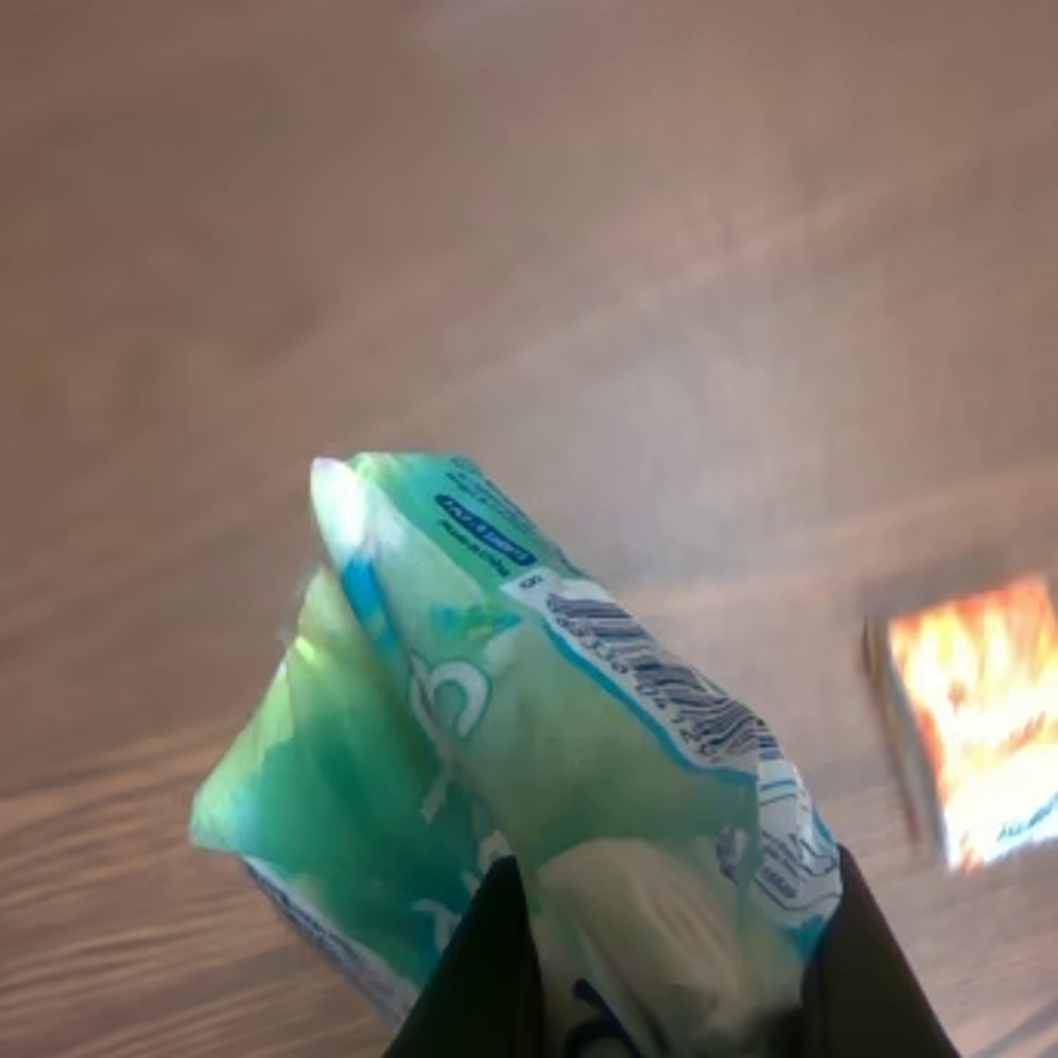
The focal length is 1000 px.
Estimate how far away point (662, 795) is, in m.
0.081
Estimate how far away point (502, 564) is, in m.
0.095
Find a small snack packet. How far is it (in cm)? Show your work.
Position in the image: (970, 675)
Opposite edges: (949, 599), (1024, 843)
Apparent size = √((1024 - 949)² + (843 - 599)²) = 255 px
Real size ≈ 7.6 cm
Distance = focal length × real size / apparent size = 1000 × 7.6 / 255 = 29.8 cm
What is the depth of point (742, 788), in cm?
8.0
